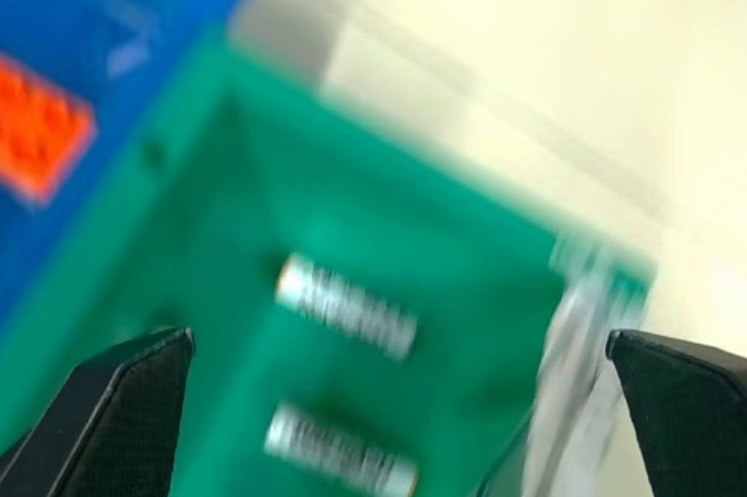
Query: What is the maximum extent of the battery seen at [297, 438]? (in centimetres) Leave out the unit.
Result: 5.1
Query: The battery seen at [297, 438] width? (in centimetres) Leave out the unit.
Result: 1.4
Query: How far back from the lens is the battery seen at [297, 438]? (in centimetres) Leave out the unit.
Result: 19.4
